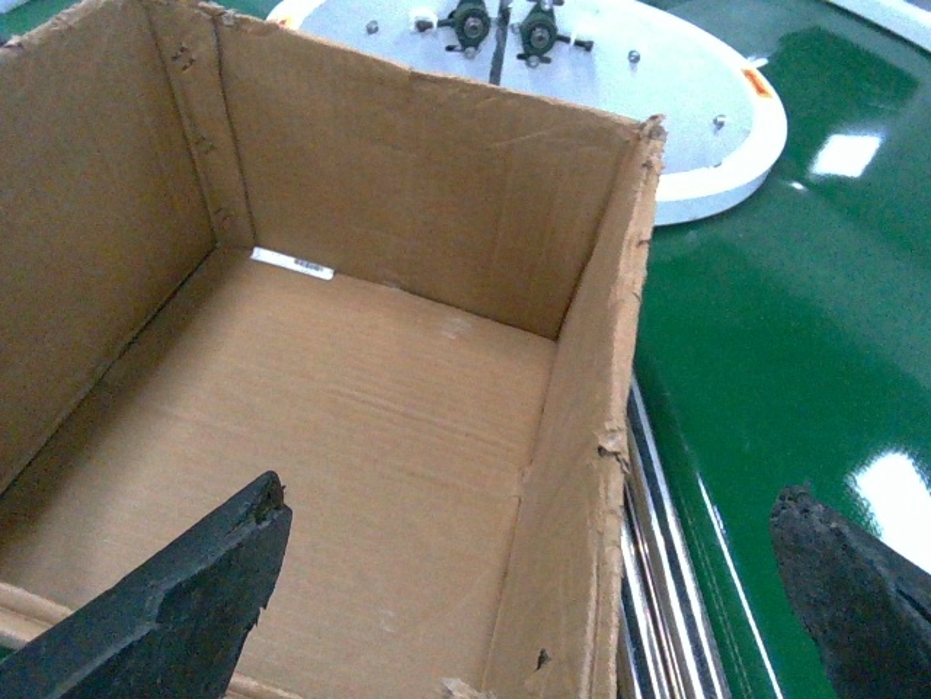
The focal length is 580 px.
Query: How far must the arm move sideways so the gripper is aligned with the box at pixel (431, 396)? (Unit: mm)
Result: left 46
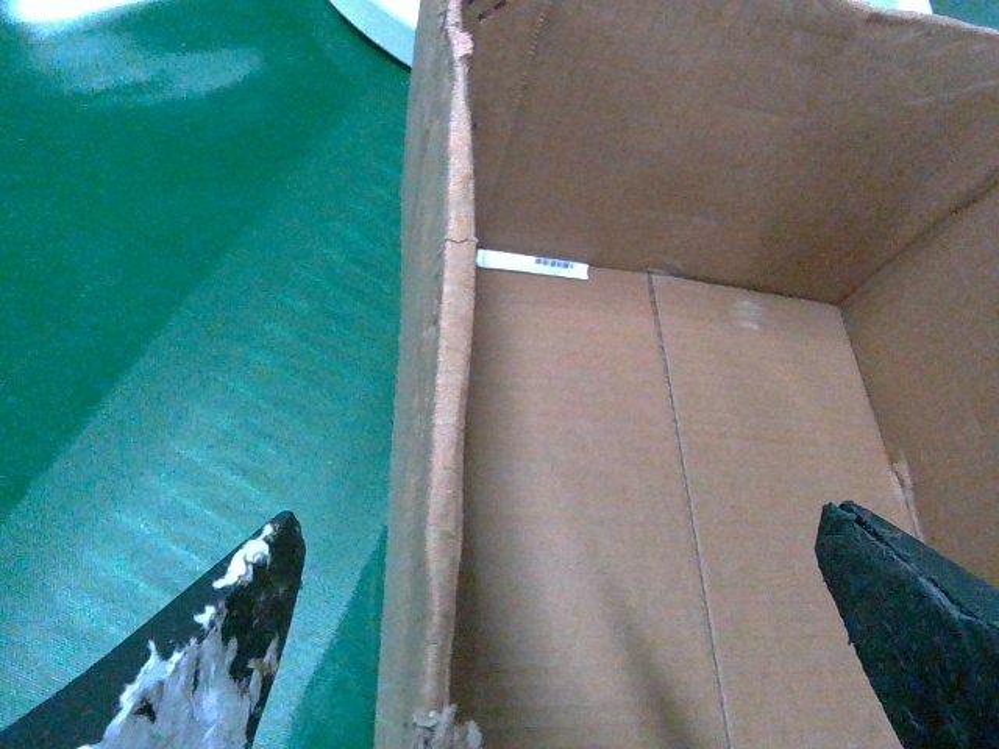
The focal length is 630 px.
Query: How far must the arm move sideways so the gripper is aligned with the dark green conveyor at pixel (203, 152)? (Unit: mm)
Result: left 198
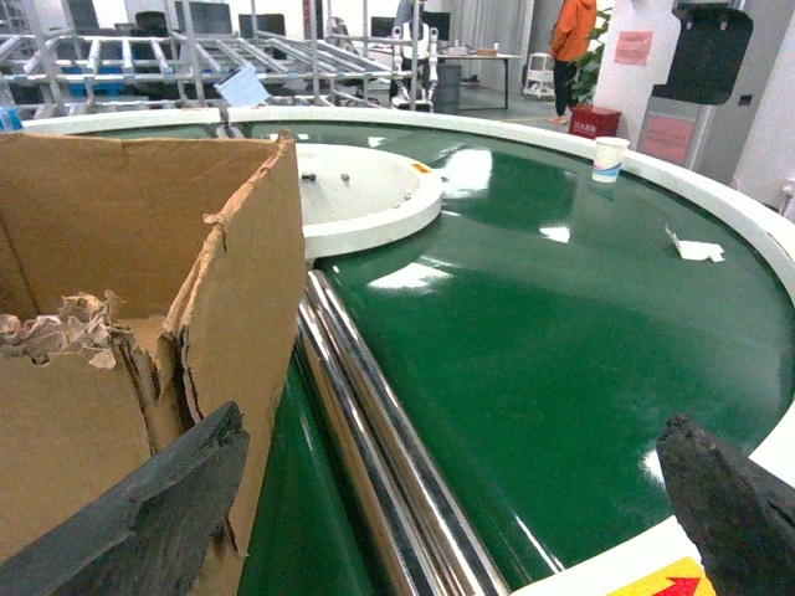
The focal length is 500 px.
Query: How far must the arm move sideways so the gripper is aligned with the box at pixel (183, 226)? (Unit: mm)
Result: left 227
